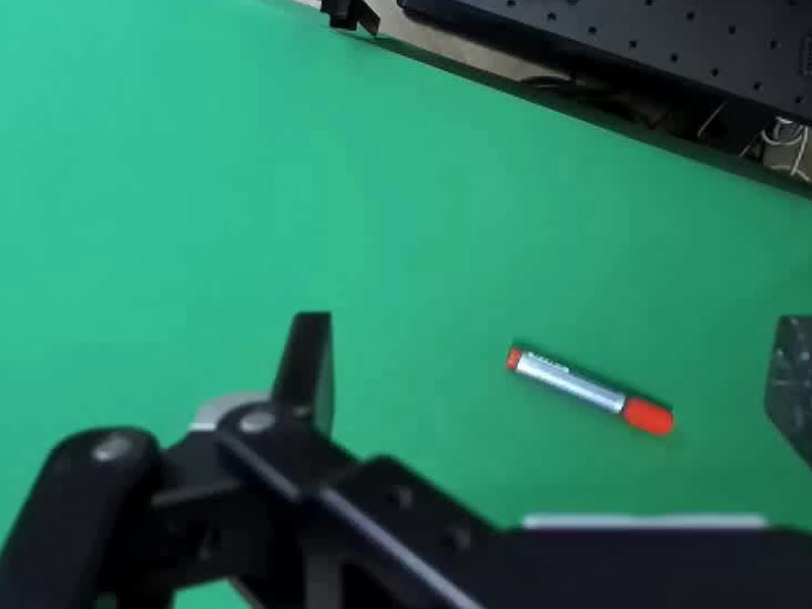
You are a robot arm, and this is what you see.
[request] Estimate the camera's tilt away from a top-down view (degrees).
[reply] Around 14°
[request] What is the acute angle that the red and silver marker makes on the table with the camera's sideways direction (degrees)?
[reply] Around 22°
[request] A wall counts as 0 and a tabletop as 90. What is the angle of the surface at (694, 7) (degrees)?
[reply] Around 88°
